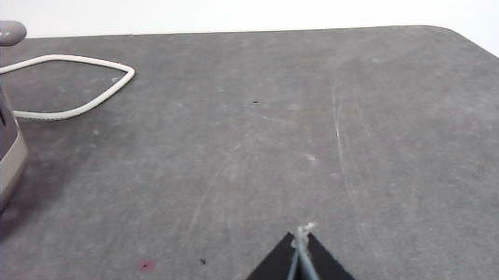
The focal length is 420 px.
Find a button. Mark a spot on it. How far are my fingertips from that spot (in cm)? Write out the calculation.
Where the fingertips would meet: pixel (305, 241), depth ≈ 13.4 cm
Button: pixel (9, 30), depth ≈ 27.4 cm
Ahead = object depth − fingertip depth = 27.4 − 13.4 = 14.0 cm
Right of the fingertips ≈ -19.2 cm
Down from the fingertips ≈ -11.0 cm
Distance = √(ahead² + right² + down²) = √(14.0² + (-19.2)² + (-11.0)²) = 26.2 cm
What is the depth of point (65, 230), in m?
0.30
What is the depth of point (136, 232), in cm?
30.4
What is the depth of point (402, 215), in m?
0.33
